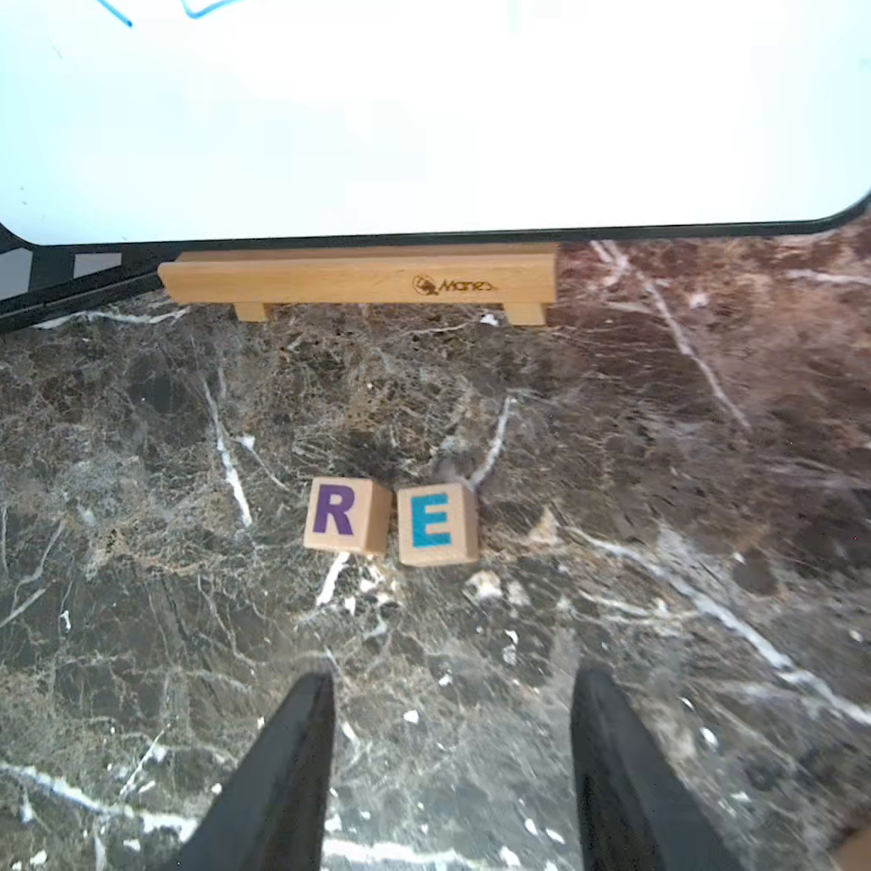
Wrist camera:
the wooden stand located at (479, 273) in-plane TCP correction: Right 1.2 cm, up 1.7 cm.
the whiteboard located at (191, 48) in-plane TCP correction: Left 10.1 cm, up 9.6 cm.
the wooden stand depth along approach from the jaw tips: 17.0 cm.
